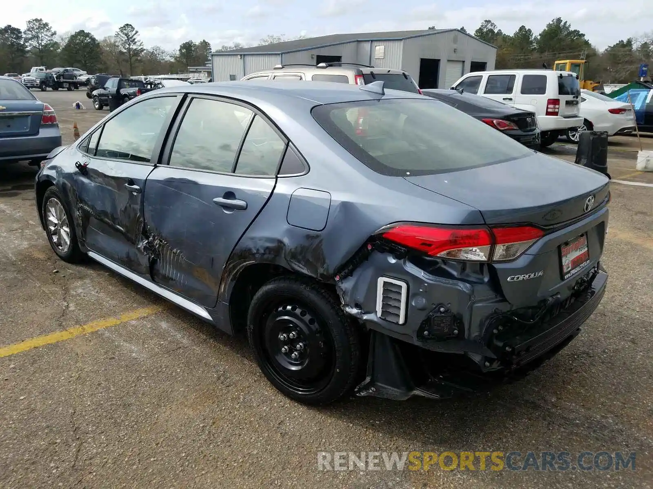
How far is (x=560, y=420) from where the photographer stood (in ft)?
8.75

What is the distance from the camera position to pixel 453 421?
2.68m

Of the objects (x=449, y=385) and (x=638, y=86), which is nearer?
(x=449, y=385)

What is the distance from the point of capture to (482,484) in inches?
88.8

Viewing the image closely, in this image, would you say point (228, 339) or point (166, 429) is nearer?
point (166, 429)

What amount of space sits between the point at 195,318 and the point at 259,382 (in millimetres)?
1014

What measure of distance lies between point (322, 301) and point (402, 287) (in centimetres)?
46

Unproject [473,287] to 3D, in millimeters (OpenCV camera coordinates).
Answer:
(596, 174, 2084)

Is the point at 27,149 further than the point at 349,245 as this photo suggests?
Yes

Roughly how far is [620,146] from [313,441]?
14.2 meters

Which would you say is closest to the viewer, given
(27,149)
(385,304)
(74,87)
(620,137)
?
(385,304)

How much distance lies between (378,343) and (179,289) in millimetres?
1497

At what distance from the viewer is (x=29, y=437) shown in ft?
8.25

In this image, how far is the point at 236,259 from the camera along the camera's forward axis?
2.78 meters

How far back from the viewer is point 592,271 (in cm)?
276

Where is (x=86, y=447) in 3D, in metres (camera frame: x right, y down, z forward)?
(-1.14, 0.97, 2.46)

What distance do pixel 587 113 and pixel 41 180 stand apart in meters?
13.0

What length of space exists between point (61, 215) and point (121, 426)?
2.66 m

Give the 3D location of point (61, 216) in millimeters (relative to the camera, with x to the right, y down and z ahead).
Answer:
(-2366, -250, 4590)

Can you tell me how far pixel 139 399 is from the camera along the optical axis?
2.82 m

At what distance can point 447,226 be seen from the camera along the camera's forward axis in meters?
2.07

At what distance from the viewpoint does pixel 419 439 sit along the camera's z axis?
8.36ft

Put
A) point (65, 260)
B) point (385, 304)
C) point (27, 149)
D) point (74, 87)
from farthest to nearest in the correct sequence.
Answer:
point (74, 87)
point (27, 149)
point (65, 260)
point (385, 304)
